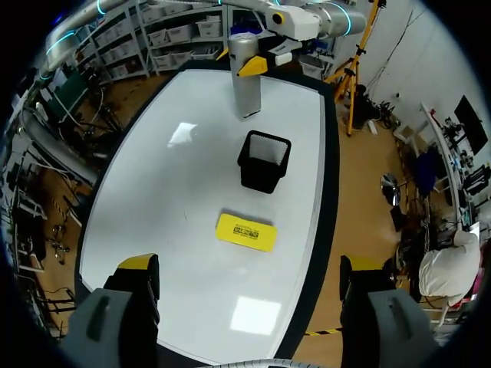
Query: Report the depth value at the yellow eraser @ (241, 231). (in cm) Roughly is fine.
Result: 29
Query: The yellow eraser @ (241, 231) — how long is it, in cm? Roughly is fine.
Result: 11
